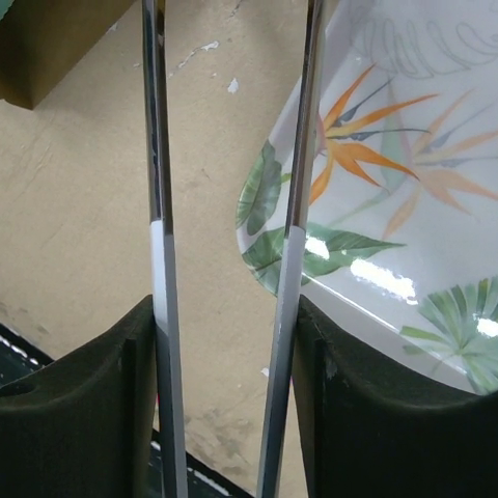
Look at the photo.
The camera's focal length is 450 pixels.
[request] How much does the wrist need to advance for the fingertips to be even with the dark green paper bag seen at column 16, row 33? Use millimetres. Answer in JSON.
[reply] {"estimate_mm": 165}
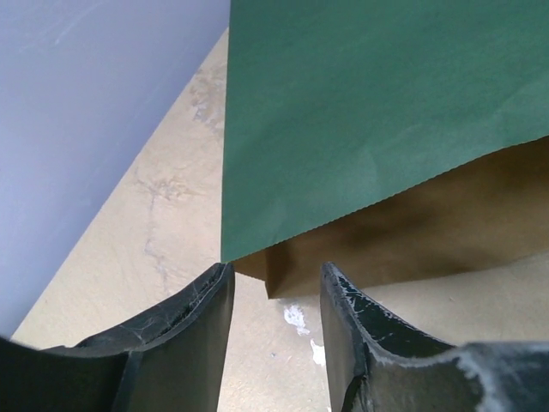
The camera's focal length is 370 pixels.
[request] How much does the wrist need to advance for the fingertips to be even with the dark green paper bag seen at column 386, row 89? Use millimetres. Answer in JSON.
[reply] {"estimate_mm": 93}
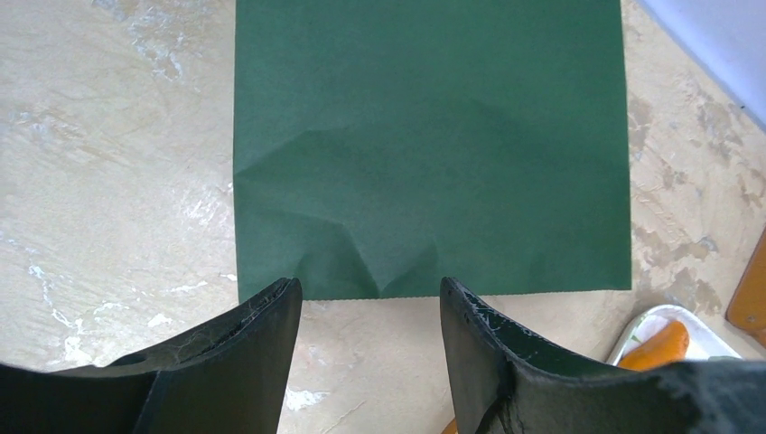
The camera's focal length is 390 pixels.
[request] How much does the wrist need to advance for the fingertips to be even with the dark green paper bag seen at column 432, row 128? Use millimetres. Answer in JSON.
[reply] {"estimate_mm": 99}
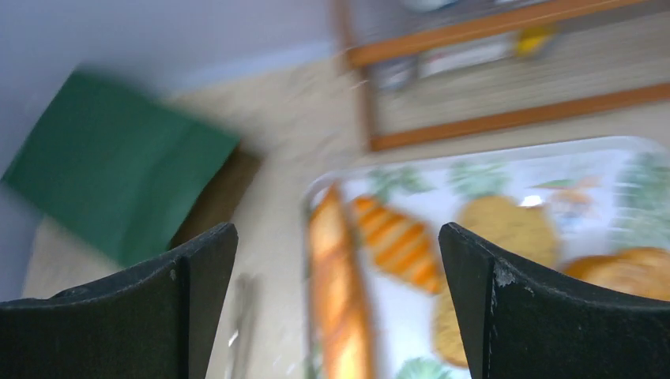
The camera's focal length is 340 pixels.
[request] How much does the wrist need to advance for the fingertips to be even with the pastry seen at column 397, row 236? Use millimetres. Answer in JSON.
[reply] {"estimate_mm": 136}
